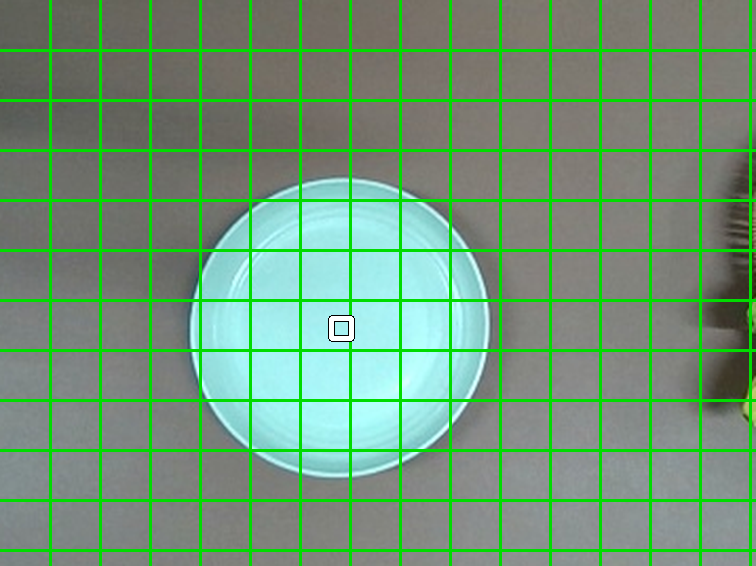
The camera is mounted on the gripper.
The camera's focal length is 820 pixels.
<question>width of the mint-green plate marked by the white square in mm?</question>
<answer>203 mm</answer>
